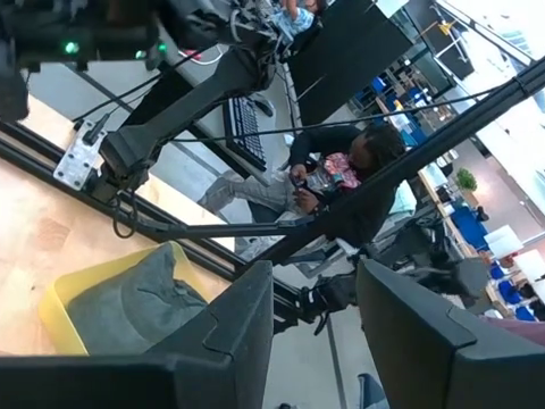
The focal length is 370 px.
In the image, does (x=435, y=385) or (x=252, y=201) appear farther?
(x=252, y=201)

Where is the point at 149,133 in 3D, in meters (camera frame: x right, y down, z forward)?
(-0.209, -0.120, 0.626)

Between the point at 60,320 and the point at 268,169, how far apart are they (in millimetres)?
781

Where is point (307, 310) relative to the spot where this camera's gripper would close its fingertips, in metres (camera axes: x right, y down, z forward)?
(0.082, 0.265, 0.874)

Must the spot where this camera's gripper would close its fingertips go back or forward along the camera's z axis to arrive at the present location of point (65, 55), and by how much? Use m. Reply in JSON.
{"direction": "forward", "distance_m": 0.223}

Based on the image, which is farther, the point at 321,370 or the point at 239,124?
the point at 321,370

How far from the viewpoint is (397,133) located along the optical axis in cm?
159.2

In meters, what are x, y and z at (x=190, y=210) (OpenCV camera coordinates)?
(-0.197, 0.015, 0.883)

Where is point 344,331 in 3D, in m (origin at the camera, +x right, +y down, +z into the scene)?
(0.575, 1.010, 2.910)

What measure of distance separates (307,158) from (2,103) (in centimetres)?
171.1

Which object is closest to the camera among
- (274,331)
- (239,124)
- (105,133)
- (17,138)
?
(17,138)

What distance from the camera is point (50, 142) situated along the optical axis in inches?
26.02

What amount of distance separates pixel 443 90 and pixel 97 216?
5126 millimetres

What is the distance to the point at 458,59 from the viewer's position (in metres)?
4.71

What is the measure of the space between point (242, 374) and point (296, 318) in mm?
958

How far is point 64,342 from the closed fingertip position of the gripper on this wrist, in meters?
0.49

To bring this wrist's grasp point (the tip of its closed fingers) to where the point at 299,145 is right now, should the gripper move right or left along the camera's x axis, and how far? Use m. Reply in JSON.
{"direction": "right", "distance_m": 0.134}

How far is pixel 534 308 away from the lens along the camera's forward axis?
3.32m

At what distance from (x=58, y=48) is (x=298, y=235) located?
546 millimetres

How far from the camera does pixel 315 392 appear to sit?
2.21 m

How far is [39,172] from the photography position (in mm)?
617

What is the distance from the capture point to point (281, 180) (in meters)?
1.95

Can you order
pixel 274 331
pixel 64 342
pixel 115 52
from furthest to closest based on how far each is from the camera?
pixel 274 331
pixel 64 342
pixel 115 52

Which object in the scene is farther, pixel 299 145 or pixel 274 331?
pixel 299 145

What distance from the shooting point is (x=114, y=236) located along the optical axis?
2.211 ft

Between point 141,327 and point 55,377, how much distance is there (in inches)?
21.90

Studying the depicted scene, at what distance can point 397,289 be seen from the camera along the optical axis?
82 millimetres
